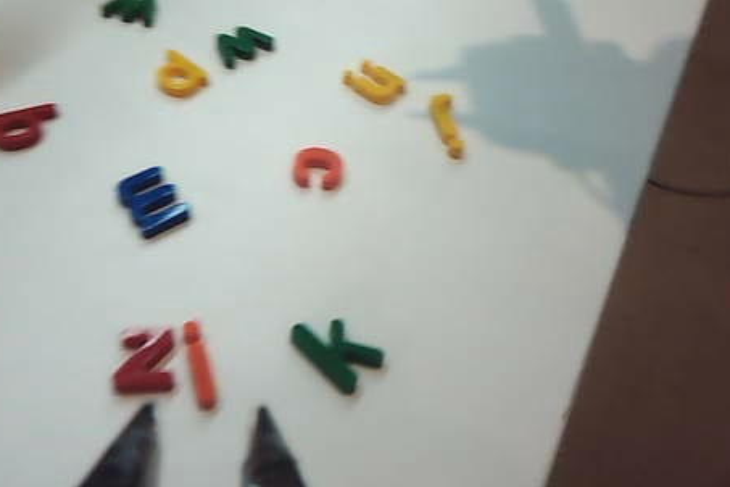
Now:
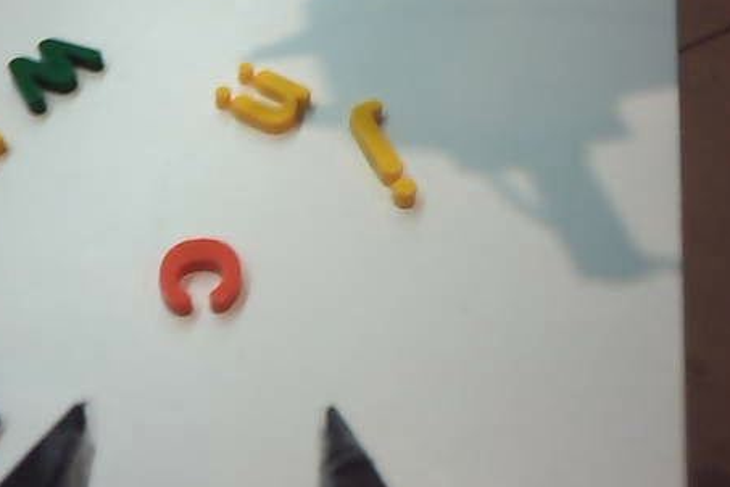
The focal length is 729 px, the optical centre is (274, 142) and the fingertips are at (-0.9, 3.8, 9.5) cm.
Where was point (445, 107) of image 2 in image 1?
[496, 107]
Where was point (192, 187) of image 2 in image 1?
[319, 123]
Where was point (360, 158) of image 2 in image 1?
[430, 126]
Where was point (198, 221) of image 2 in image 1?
[319, 141]
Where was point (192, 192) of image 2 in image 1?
[318, 126]
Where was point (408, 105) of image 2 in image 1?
[474, 103]
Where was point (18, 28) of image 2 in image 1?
[224, 17]
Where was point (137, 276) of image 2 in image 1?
[278, 163]
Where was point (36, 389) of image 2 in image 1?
[210, 206]
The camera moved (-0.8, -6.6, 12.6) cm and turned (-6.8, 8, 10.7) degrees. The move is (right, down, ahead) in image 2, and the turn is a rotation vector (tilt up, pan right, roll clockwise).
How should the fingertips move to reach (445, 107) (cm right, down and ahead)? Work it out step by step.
Same point in image 1: (496, 107)
Lens distortion: small
Without the rotation = (496, 107) rotated by (6.8, -8, -10.7) degrees = (374, -9)
Disparity in y = -9 - 107 = -116 px
Pixels from centre = -9 - 142 = -151 px
Depth = (focal length * move down - pixels from centre * move ahead) / disparity = (729 * (-6.6) - (-151) * 12.6) / (-116) = (-4811.4 - (-1902.6)) / (-116) = -2908.8 / (-116) = 25.1 cm
Right of the camera = (x - centre x) * depth / focal length = (445 - 274) * 25.1 / 729 = 5.9 cm
Down from the camera = (y - centre y) * depth / focal length = (107 - 142) * 25.1 / 729 = -1.2 cm
From the fingertips = (right, down, depth) - fingertips = (5.9, -1.2, 25.1) - (-0.9, 3.8, 9.5) = (6.8, -5.0, 15.6) cm
Between the fingers? no
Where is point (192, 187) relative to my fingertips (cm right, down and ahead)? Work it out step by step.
Same point in image 1: (319, 123)
Lens distortion: small
Without the rotation = (319, 123) rotated by (6.8, -8, -10.7) degrees = (205, 37)
Disparity in y = 37 - 187 = -150 px
Pixels from centre = 37 - 142 = -105 px
Depth = (focal length * move down - pixels from centre * move ahead) / disparity = (729 * (-6.6) - (-105) * 12.6) / (-150) = (-4811.4 - (-1323)) / (-150) = -3488.4 / (-150) = 23.3 cm
Right of the camera = (x - centre x) * depth / focal length = (192 - 274) * 23.3 / 729 = -2.6 cm
Down from the camera = (y - centre y) * depth / focal length = (187 - 142) * 23.3 / 729 = 1.4 cm
From the fingertips = (right, down, depth) - fingertips = (-2.6, 1.4, 23.3) - (-0.9, 3.8, 9.5) = (-1.7, -2.4, 13.8) cm
Between the fingers? no
